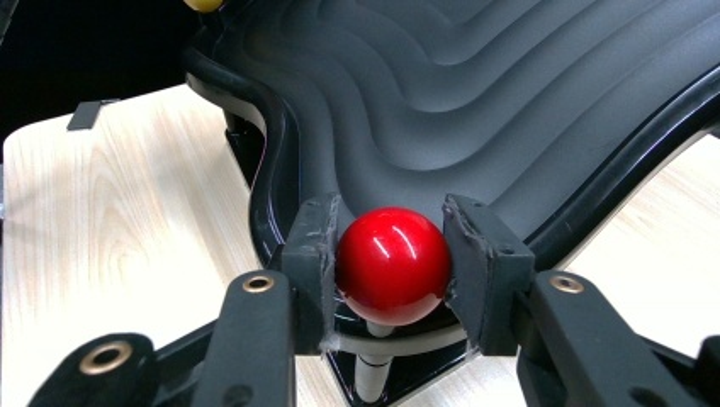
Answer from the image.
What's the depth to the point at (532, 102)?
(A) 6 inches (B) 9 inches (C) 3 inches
A
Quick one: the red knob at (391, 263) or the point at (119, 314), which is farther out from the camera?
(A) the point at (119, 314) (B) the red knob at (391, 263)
A
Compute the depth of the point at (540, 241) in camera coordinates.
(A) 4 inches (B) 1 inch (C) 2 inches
A
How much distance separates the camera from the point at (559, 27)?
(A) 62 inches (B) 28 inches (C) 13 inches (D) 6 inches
D
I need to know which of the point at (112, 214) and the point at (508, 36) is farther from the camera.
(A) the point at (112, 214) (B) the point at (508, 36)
A
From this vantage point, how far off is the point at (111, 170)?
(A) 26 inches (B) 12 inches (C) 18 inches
B
